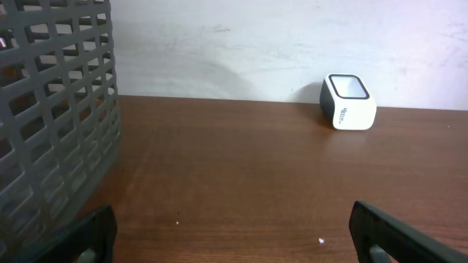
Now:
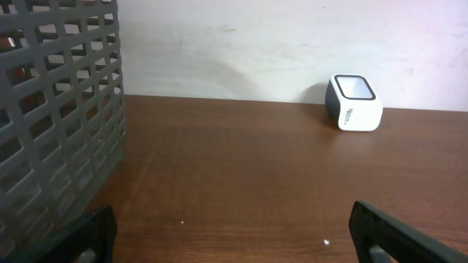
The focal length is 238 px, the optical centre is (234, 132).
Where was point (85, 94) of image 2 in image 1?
[77, 95]
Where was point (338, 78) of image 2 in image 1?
[333, 77]
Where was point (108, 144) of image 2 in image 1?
[102, 145]
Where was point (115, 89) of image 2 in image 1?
[109, 90]
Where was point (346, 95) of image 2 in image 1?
[340, 94]
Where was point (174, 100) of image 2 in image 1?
[169, 100]
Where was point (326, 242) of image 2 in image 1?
[321, 240]
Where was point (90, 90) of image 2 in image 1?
[83, 90]
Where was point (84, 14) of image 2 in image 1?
[76, 14]
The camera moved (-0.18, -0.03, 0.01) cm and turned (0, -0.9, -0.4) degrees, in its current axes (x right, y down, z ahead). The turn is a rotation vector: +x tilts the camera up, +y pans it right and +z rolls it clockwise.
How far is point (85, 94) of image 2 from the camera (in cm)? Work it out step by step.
In image 1: (77, 95)
Lens distortion: small
With the camera's turn undone = (77, 95) rotated by (0, 0.9, 0.4) degrees = (83, 94)
Disparity in x = 83 − 85 = -2 px, too small to triangulate
Estimated depth ≈ 26.2 cm
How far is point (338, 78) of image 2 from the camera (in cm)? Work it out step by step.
In image 1: (333, 77)
Lens distortion: small
With the camera's turn undone = (333, 77) rotated by (0, 0.9, 0.4) degrees = (338, 77)
Disparity in y = 77 − 78 = -1 px, too small to triangulate
Estimated depth ≈ 53.5 cm
